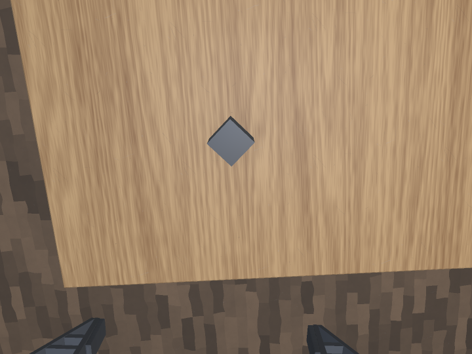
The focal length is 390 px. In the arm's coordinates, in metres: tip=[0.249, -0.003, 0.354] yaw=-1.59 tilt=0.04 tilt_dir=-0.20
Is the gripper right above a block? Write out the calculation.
Block: at (231, 141)
Where the gripper would land: (226, 159)
Error right in the picture ≈ 0.004 m
Error up in the picture ≈ 0.028 m
Picture right, in the arm's axes = (cos(yaw), sin(yaw)) = (cos(-1.59), sin(-1.59)) = (-0.019, -1.000)
Picture up, in the arm's axes = (-sin(yaw), cos(yaw)) = (1.000, -0.019)
Move = error right × picture right + error up × picture up = 0.004 × (-0.019, -1.000) + 0.028 × (1.000, -0.019) = (0.028, -0.005) m
Goal = tip + move = (0.249, -0.003) + (0.028, -0.005) = (0.277, -0.008) m
Distance to move = √(0.028² + (-0.005)²) = 0.028 m
Lined up (within 0.02 m)? 0.028 ≥ 0.02, so no
